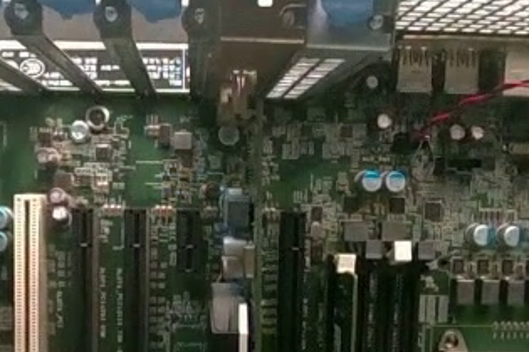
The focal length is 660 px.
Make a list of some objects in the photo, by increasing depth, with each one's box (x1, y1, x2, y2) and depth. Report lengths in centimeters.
silver cylindrical capacitor: [356, 169, 385, 193], 25.6 cm
silver cylindrical capacitor: [385, 169, 408, 193], 25.8 cm
silver cylindrical capacitor: [497, 225, 522, 248], 26.0 cm
silver cylindrical capacitor: [464, 223, 492, 248], 26.0 cm

